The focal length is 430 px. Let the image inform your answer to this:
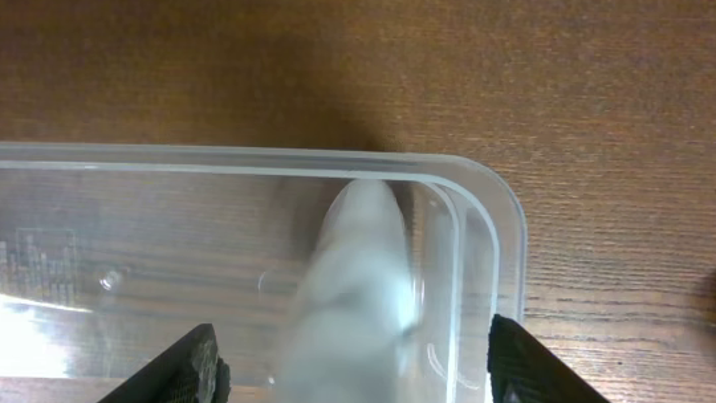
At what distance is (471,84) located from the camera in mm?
194

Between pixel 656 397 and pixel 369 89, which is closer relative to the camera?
pixel 369 89

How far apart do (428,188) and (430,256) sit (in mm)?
31

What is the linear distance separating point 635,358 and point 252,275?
0.618 ft

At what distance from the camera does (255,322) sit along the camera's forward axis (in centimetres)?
21.1

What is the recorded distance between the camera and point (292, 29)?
7.52 inches

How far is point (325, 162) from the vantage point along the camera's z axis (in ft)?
0.65

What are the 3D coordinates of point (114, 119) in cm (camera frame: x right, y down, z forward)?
(-11.6, -3.9, 19.7)

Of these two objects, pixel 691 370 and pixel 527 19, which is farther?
pixel 691 370

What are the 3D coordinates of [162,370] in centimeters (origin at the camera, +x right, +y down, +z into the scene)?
(-3.3, 2.8, 7.1)

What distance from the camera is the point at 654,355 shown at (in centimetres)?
21.3

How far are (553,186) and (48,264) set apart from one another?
0.813 ft

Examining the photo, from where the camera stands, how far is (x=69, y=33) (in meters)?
0.19

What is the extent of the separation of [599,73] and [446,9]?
0.07m

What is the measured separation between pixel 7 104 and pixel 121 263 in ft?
0.31

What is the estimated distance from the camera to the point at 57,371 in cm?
21.6

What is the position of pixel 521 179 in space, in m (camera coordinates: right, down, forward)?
(0.075, -0.010, 0.201)

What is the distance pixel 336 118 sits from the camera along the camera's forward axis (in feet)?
0.65

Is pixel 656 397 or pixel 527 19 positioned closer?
pixel 527 19

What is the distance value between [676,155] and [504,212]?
0.262ft

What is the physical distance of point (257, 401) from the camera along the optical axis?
0.22m
